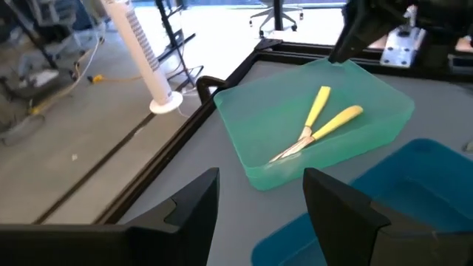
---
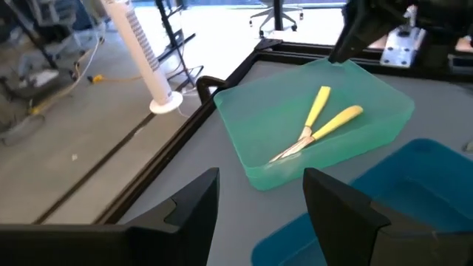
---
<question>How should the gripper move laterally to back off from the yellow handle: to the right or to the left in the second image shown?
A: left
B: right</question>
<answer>A</answer>
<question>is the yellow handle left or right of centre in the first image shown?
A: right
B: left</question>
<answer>A</answer>
